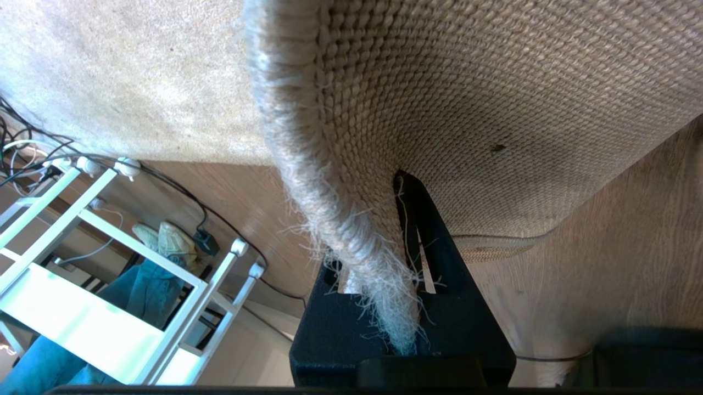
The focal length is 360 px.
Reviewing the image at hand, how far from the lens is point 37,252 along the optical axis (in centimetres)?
73.6

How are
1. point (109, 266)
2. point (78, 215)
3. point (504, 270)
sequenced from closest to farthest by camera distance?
point (504, 270)
point (78, 215)
point (109, 266)

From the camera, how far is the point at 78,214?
780 millimetres

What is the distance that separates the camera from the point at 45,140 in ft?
3.19

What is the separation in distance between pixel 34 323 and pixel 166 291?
0.36 metres

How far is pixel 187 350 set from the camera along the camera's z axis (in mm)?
991

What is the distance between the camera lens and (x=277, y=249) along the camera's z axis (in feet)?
3.17

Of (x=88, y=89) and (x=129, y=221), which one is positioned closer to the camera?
(x=88, y=89)

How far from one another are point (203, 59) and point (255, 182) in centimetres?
28.0

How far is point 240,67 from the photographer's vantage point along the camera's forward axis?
0.42 m

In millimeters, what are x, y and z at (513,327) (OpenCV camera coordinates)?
(326, 250, 717)

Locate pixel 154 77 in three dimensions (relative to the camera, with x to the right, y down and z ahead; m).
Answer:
(-0.280, -0.180, 0.507)

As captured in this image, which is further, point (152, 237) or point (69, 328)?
point (152, 237)

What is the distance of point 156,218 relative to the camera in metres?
1.25

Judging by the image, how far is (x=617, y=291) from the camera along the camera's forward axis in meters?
0.47

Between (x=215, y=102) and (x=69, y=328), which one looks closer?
(x=215, y=102)

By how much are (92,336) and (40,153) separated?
568 millimetres

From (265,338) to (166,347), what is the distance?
1470 millimetres

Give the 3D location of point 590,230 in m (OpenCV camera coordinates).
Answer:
(0.269, 0.030, 0.401)

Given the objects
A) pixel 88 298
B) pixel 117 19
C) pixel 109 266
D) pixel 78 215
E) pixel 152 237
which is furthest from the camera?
pixel 109 266

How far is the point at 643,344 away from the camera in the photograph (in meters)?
0.56

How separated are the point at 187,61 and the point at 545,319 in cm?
69.1

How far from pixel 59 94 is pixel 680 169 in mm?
959
